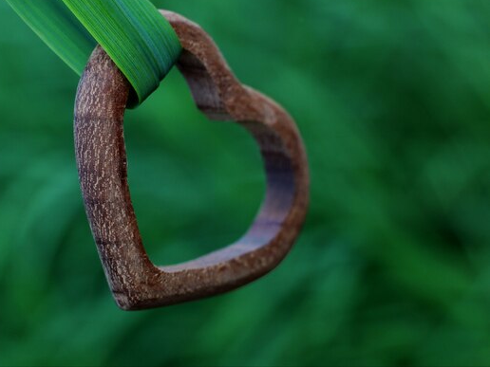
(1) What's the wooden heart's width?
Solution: approximately 3.9 cm
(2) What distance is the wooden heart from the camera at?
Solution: approximately 19.1 cm
